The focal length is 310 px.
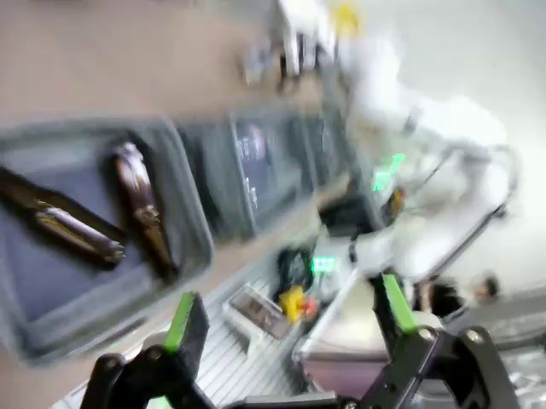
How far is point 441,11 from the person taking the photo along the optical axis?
2334 millimetres

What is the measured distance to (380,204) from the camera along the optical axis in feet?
6.832

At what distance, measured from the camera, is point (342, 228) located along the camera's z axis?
2186 millimetres

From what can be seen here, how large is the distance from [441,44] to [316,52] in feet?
9.179

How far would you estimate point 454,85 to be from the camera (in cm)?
258.0

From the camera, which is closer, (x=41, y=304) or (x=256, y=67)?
(x=41, y=304)

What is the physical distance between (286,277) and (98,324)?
63.6cm

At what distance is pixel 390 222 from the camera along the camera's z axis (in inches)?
83.63

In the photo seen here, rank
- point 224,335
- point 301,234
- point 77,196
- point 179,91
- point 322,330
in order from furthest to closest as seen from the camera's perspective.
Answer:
point 301,234
point 322,330
point 224,335
point 179,91
point 77,196

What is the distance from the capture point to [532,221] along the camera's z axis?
2.529 meters

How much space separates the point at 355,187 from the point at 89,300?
6.318ft

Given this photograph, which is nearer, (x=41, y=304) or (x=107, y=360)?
(x=107, y=360)

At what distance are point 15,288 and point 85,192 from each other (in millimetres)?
150

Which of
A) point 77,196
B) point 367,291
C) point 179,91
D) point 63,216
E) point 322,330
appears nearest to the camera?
point 63,216

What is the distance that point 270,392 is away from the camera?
0.757m

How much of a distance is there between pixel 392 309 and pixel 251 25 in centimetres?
87.7

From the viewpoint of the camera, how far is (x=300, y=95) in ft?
3.091

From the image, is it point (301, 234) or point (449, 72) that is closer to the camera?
point (301, 234)

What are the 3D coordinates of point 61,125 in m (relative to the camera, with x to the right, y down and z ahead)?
(-0.220, -0.087, 0.260)

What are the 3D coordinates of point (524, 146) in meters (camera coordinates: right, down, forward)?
(2.561, -0.642, 2.386)

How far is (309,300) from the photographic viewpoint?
0.823m

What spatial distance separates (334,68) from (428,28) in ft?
9.166

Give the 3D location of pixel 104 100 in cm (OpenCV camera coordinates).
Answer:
(-24.4, -15.7, 38.0)
